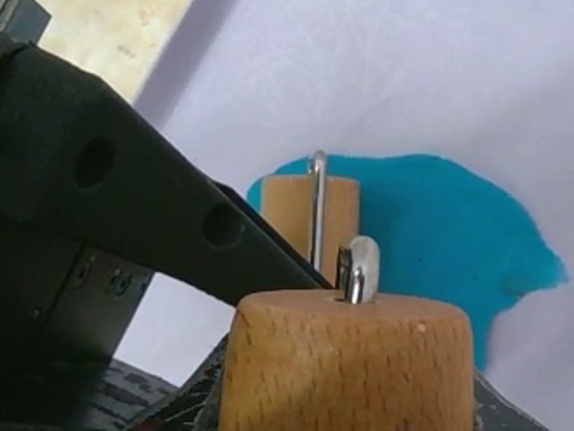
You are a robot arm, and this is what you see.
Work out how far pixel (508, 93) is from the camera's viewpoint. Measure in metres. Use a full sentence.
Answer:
The depth of pixel (508, 93) is 0.233 m.
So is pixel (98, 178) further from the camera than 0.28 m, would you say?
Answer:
No
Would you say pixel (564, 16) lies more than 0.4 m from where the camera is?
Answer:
No
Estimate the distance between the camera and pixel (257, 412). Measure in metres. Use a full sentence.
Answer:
The depth of pixel (257, 412) is 0.084 m.
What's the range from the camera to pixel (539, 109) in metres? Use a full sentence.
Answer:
The scene depth at pixel (539, 109) is 0.227 m.
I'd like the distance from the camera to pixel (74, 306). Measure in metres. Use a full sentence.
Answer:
The distance from the camera to pixel (74, 306) is 0.155 m.
